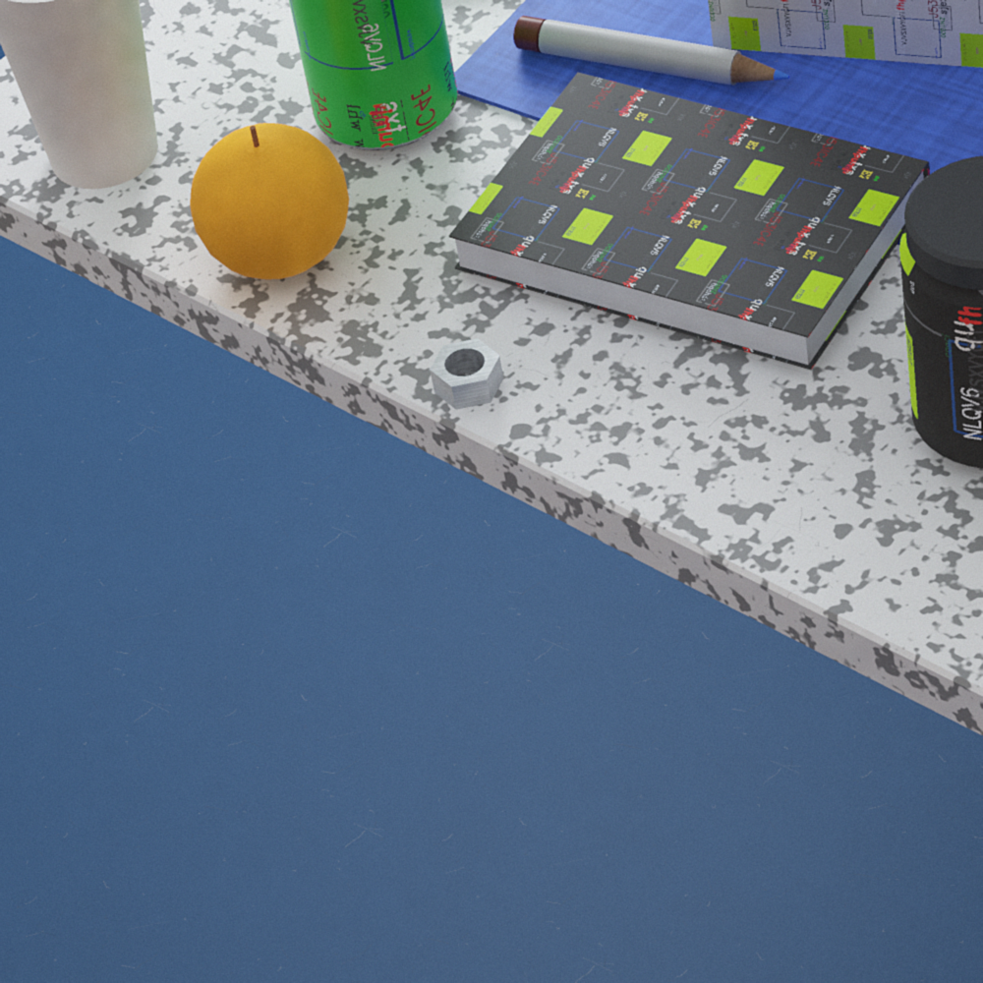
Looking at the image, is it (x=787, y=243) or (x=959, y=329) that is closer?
(x=959, y=329)

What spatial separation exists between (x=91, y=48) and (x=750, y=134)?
287mm

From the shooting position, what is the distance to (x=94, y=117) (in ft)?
5.447

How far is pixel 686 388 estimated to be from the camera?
155.3cm

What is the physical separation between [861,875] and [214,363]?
641mm

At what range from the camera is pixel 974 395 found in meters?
1.463

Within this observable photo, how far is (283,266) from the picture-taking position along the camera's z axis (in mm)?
1607

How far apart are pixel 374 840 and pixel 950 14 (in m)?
0.795

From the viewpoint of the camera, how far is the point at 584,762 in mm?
2290

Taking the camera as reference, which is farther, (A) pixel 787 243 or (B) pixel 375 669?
(B) pixel 375 669

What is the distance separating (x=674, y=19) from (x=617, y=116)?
0.094 m

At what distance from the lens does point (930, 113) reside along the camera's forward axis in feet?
5.416

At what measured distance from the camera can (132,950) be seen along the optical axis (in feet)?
7.331

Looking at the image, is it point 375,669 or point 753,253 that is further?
point 375,669

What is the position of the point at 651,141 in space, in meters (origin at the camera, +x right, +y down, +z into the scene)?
(0.069, -0.152, 1.633)

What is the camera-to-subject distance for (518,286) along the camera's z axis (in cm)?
160.7

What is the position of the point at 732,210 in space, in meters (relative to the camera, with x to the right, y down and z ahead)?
(0.102, -0.119, 1.594)
